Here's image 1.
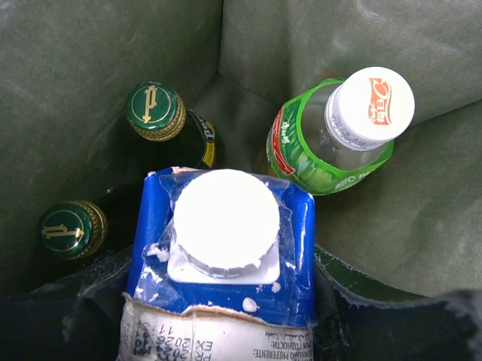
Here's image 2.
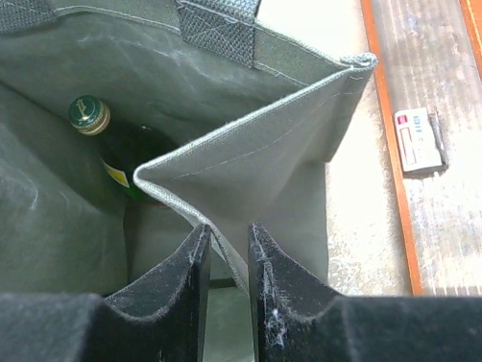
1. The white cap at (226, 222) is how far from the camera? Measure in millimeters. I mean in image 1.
Roughly 78 mm from the viewpoint.
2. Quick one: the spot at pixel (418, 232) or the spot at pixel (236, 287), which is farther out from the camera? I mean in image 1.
the spot at pixel (418, 232)
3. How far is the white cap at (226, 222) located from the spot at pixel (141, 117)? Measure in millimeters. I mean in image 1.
Straight line: 86 mm.
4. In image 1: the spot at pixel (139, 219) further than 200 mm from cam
Nope
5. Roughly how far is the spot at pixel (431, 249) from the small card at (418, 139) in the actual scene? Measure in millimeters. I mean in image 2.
Just about 117 mm.
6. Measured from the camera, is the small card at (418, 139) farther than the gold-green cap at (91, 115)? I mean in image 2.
Yep
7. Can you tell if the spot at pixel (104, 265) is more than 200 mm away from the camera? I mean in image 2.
Yep
